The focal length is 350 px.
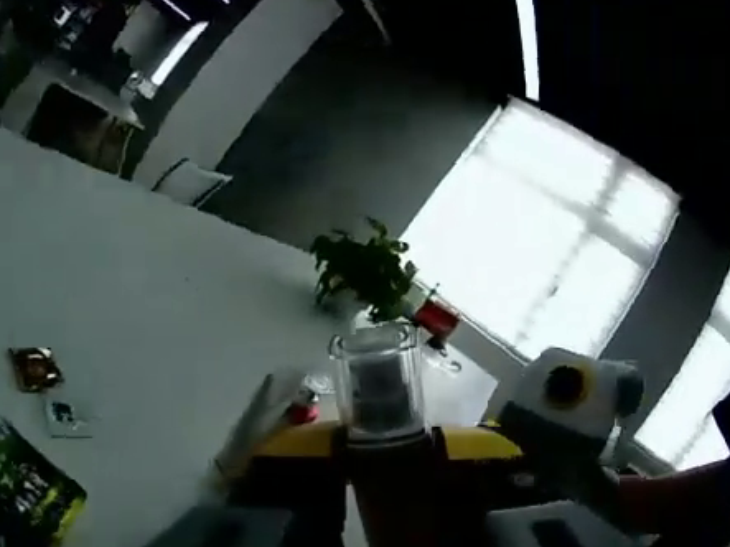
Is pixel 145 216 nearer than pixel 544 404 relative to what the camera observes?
No

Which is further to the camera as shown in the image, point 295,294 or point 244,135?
point 244,135

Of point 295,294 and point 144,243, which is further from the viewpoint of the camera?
point 295,294

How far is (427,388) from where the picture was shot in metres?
1.053

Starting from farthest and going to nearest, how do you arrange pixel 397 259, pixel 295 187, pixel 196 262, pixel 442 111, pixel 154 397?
1. pixel 295 187
2. pixel 442 111
3. pixel 397 259
4. pixel 196 262
5. pixel 154 397

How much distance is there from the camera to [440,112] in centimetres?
280.0

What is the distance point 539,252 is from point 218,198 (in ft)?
10.866

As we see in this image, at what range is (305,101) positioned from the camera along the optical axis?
3422 mm

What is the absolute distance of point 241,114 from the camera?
8.954 feet

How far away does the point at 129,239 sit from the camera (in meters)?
0.646

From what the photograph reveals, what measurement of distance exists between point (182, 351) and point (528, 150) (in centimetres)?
282.5

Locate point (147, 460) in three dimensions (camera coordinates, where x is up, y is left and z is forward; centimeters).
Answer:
(-20.1, 23.8, 28.0)

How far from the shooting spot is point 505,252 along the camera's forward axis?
2.463 metres

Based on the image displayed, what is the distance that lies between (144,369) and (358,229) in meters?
2.570

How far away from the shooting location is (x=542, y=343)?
2239 millimetres

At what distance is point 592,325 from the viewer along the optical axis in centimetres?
210.3

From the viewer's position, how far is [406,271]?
129.7cm

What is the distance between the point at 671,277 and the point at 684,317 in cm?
32.1

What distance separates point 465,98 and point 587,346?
91.42 inches

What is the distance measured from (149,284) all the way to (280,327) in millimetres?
344

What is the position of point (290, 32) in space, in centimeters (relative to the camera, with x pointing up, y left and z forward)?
(210.5, 69.0, 246.4)

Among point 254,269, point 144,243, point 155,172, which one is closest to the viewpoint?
point 144,243

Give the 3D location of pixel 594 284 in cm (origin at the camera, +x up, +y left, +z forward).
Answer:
(-8.7, -167.1, 214.4)
